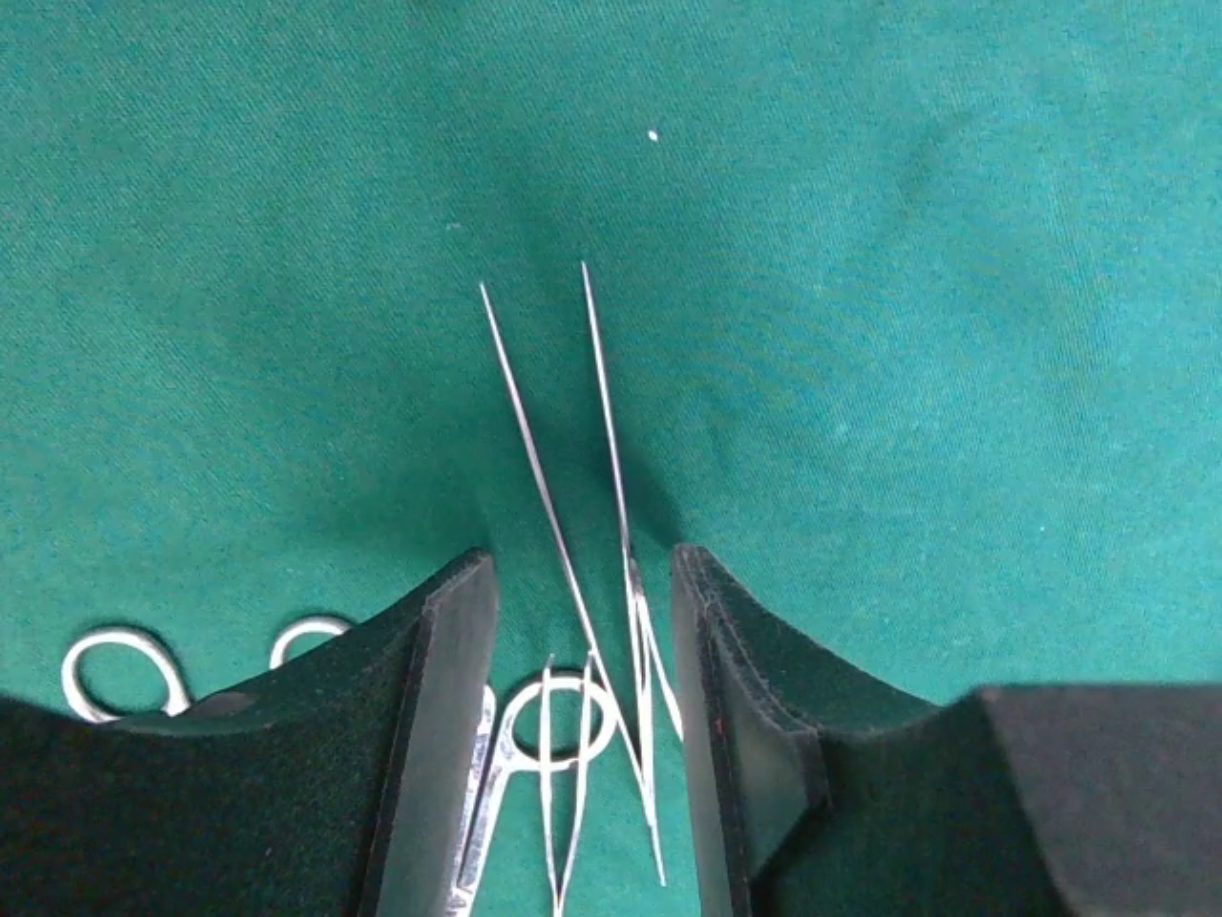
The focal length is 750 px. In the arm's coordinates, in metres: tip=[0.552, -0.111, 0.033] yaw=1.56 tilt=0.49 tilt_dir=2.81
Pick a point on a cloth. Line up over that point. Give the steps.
Cloth: pixel (902, 243)
Spot straight below the gripper: (579, 553)
Offset right in the image ≈ 0.059 m
Offset up in the image ≈ 0.060 m
Image right, in the arm's axes = (cos(yaw), sin(yaw)) = (cos(1.56), sin(1.56)) = (0.011, 1.000)
Image up, in the arm's axes = (-sin(yaw), cos(yaw)) = (-1.000, 0.011)
Move = offset right * image right + offset up * image up = 0.059 * (0.011, 1.000) + 0.060 * (-1.000, 0.011) = (-0.059, 0.060) m
New position = tip + move = (0.552, -0.111) + (-0.059, 0.060) = (0.493, -0.051) m
Distance to move = sqrt((-0.059)^2 + 0.060^2) = 0.084 m
Lined up before moving (within 0.02 m)? 0.084 >= 0.02, so no
